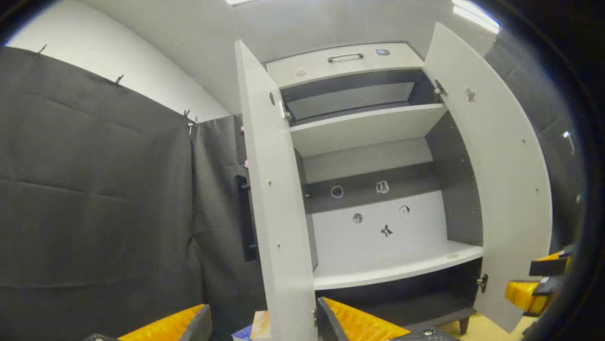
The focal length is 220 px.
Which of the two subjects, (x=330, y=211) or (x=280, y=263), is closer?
(x=280, y=263)

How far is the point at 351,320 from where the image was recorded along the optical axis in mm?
102

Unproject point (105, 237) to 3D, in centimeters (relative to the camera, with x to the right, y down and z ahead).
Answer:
(-73.9, 27.0, 52.0)

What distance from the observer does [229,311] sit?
832 millimetres

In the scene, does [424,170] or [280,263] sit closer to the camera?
[280,263]

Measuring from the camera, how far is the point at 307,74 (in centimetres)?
59.3

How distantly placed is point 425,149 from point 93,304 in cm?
141.7

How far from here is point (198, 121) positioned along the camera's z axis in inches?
50.79

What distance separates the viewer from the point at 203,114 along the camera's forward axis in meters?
2.092

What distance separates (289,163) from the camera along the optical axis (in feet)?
1.522

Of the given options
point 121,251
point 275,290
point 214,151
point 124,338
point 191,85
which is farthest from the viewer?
point 191,85

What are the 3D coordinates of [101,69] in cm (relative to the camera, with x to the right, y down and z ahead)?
(-126.9, -88.6, 81.7)

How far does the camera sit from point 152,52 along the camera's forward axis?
4.691ft

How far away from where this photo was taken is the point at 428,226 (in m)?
0.656

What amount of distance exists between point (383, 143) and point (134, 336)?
2.770ft

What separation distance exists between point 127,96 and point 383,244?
4.701 ft

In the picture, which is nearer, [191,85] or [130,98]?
[130,98]

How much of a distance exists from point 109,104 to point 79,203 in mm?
593

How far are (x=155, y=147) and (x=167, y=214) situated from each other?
1.346 ft

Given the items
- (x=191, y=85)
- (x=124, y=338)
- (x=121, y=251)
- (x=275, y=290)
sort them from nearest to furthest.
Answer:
(x=124, y=338), (x=275, y=290), (x=121, y=251), (x=191, y=85)

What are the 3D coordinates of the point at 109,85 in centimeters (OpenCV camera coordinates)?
(-95.4, -57.0, 70.3)

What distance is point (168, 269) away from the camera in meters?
0.736

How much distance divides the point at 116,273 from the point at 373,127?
3.623ft
